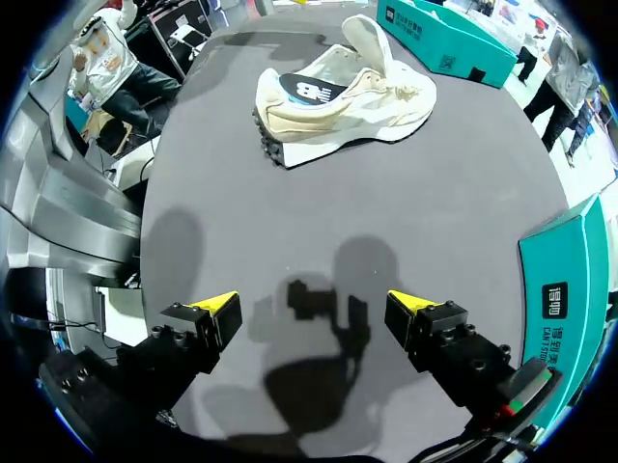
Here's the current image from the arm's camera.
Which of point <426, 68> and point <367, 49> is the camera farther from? point <426, 68>
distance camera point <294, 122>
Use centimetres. 20.2 cm
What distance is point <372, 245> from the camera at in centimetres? 22.9 cm
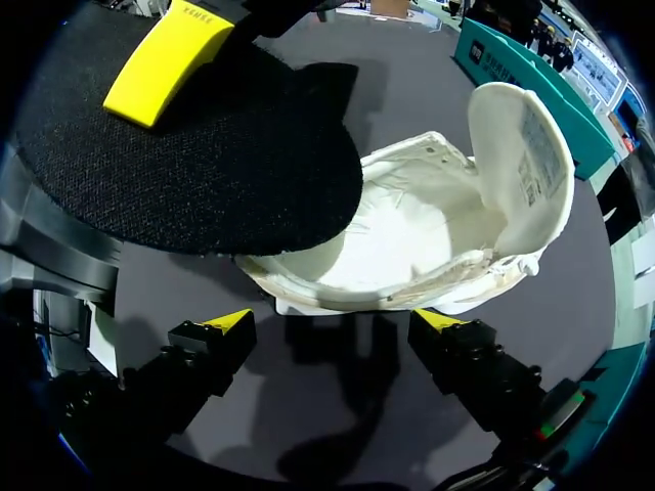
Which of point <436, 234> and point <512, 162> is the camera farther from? point <436, 234>
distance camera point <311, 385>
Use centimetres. 15.9 cm
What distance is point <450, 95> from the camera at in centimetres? 28.7 cm
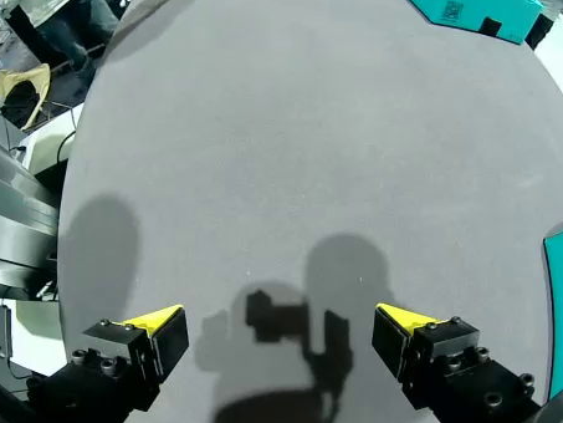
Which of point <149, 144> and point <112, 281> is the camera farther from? point <149, 144>
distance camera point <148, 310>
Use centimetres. 22.3 cm
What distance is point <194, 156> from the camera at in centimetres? 27.0 cm
